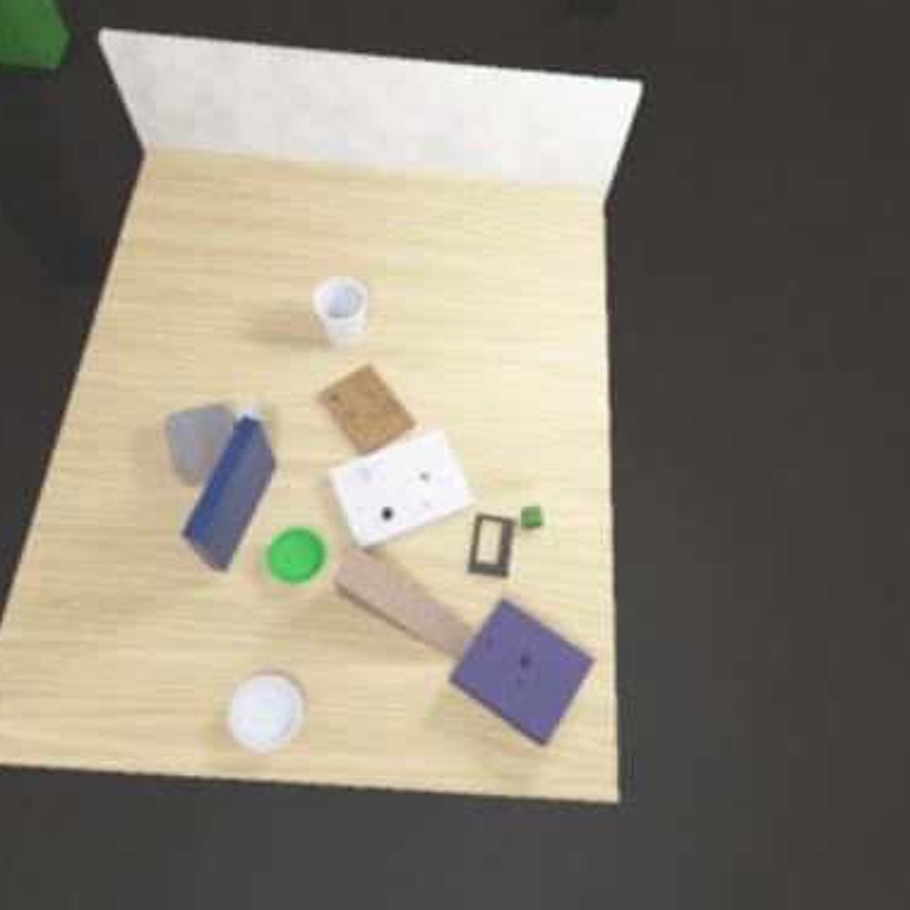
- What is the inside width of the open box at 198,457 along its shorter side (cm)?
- about 8.5cm
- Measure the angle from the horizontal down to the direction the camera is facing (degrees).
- about 66°
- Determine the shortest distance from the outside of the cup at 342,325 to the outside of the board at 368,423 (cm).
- about 4.7cm
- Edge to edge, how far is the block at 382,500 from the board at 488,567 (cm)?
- about 1.2cm
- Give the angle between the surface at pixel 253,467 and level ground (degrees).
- about 90°
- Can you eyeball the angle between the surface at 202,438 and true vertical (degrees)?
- about 90°
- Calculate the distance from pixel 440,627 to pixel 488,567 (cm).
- about 11.4cm
